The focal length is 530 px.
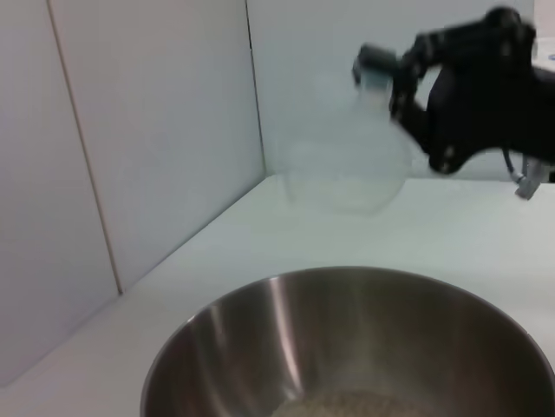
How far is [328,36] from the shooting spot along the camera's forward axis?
2.533ft

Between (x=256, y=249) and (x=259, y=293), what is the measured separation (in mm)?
253

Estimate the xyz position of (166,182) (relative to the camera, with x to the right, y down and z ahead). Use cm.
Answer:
(-12.7, -3.4, 63.7)

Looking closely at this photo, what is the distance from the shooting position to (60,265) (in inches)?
19.42

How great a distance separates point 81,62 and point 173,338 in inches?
11.96

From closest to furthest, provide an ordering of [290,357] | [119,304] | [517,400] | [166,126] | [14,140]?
[517,400] → [290,357] → [14,140] → [119,304] → [166,126]

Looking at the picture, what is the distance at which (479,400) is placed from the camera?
0.33 meters

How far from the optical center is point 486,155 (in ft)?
2.46

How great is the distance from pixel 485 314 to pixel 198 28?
1.685 feet

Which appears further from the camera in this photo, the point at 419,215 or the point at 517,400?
the point at 419,215

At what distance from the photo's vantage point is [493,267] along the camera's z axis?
54.3cm

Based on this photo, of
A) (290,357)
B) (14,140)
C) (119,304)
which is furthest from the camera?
(119,304)

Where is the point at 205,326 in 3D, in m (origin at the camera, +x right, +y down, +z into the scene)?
(-0.044, 0.077, 0.354)

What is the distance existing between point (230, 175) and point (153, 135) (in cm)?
19.5

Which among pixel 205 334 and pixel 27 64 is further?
pixel 27 64

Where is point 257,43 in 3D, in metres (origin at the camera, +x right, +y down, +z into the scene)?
(-0.022, -0.258, 0.820)

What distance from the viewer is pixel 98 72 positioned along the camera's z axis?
1.716 ft

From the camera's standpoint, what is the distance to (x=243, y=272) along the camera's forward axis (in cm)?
58.9

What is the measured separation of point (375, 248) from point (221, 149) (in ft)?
0.90

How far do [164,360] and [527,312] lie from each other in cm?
32.7

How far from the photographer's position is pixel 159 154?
62.2cm

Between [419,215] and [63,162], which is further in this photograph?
[419,215]

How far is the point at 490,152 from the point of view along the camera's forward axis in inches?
29.48
